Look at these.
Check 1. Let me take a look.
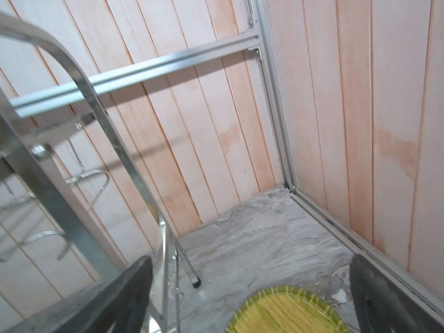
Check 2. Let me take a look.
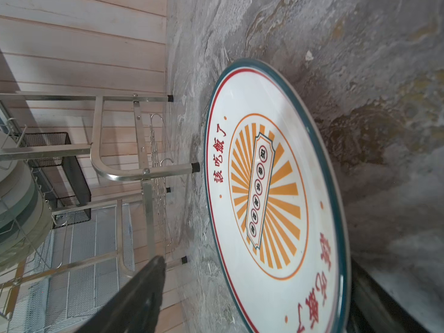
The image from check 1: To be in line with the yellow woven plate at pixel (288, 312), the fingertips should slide 5.8 centimetres to the right.
